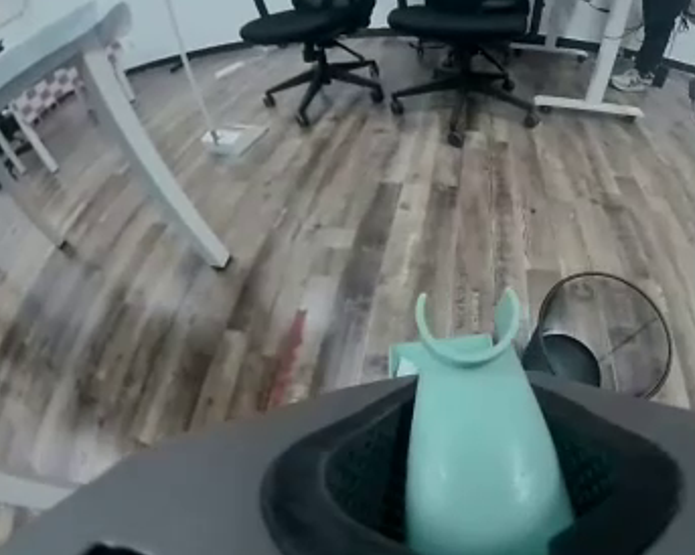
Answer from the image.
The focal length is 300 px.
trash can (x, y) ... (606, 329)
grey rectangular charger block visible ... No
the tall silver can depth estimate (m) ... Tall silver can not visible
estimated depth of pixel (691, 233) (m) ... 0.58
